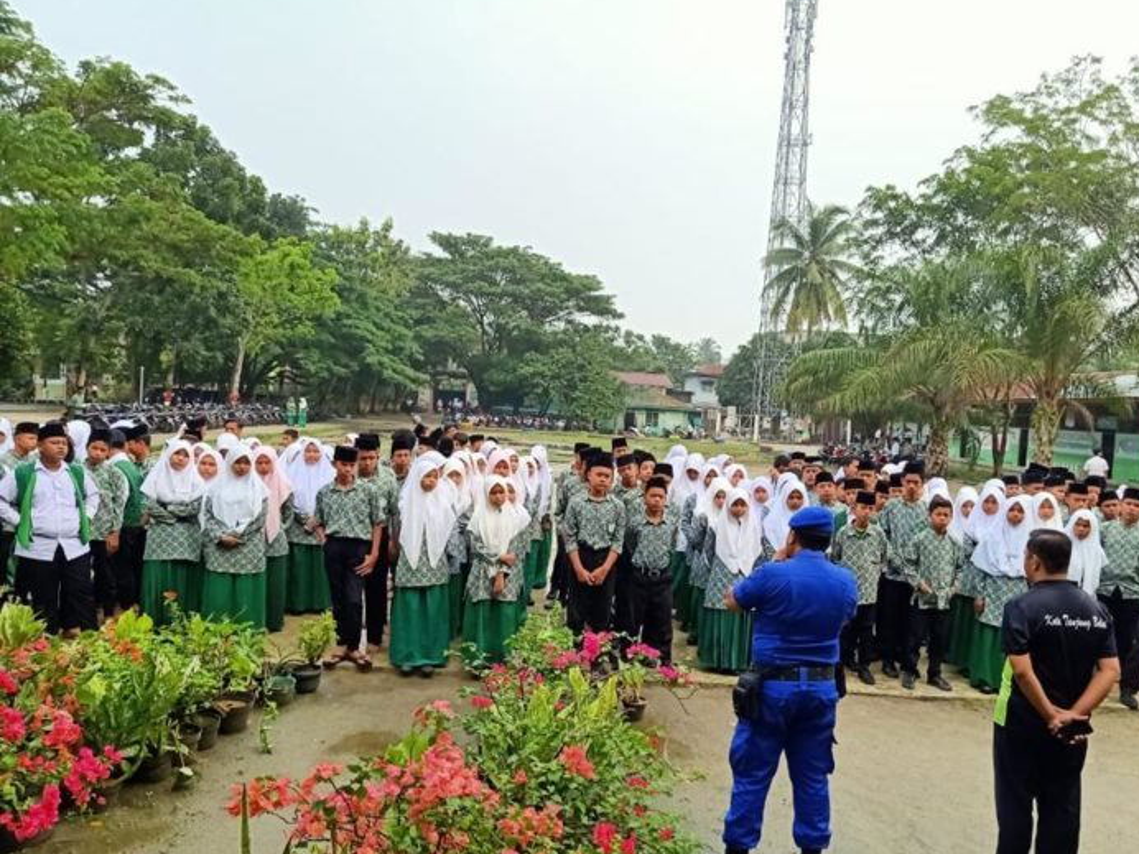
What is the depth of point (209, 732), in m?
4.36
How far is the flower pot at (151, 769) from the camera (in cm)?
394.3
